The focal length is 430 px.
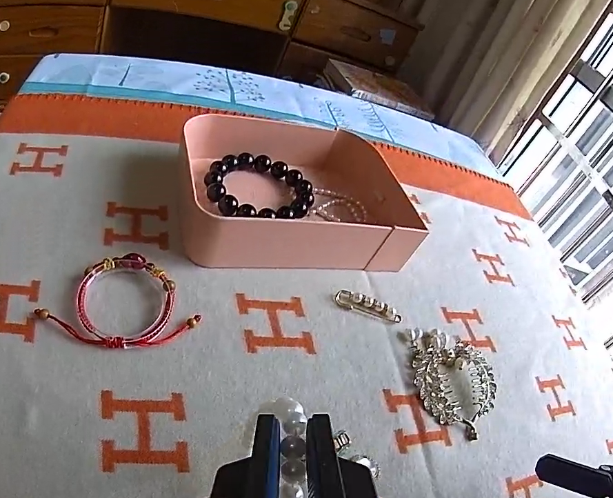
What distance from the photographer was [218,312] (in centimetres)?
26.0

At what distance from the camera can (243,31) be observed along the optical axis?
47.70 inches

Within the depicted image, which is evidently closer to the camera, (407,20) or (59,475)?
(59,475)

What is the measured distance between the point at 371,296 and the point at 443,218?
0.173 m

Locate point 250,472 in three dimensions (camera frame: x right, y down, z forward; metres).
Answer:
(-0.013, 0.051, 0.087)

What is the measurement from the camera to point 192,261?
0.279 meters

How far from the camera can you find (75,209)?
0.274 m

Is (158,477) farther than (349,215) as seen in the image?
No

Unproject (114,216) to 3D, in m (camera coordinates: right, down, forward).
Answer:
(-0.136, -0.027, 0.282)

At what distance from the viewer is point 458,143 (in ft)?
2.080

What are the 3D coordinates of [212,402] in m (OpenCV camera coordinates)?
(-0.051, 0.083, 0.217)

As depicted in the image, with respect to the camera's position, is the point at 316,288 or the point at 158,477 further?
the point at 316,288

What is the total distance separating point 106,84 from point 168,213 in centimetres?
22.3

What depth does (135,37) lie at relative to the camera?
115.6cm

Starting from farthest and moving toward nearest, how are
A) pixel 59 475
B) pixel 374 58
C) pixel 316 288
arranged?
pixel 374 58, pixel 316 288, pixel 59 475

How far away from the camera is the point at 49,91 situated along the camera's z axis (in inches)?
14.46

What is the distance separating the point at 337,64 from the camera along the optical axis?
3.227 feet

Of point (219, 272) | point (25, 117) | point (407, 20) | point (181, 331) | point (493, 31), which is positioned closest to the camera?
point (181, 331)

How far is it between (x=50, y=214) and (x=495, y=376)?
14.32 inches

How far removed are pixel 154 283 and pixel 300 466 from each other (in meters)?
0.175

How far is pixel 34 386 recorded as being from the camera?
182mm

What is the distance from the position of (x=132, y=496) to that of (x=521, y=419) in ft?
0.948

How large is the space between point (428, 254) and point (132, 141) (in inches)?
11.29
